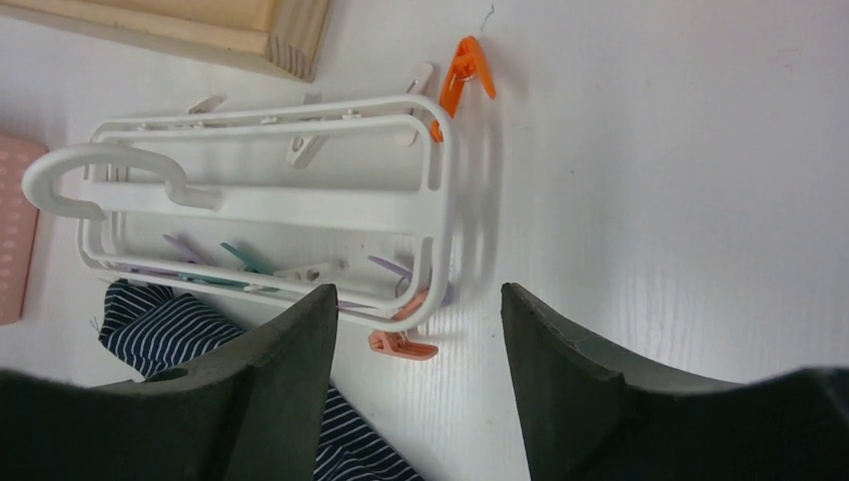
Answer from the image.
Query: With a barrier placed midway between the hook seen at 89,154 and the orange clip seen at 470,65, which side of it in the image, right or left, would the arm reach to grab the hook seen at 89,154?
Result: Left
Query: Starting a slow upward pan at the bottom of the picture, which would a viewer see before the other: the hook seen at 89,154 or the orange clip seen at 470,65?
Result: The hook
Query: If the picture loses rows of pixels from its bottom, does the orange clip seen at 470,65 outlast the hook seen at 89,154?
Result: Yes
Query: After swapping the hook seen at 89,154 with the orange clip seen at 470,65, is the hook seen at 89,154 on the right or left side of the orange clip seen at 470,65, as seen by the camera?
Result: Right
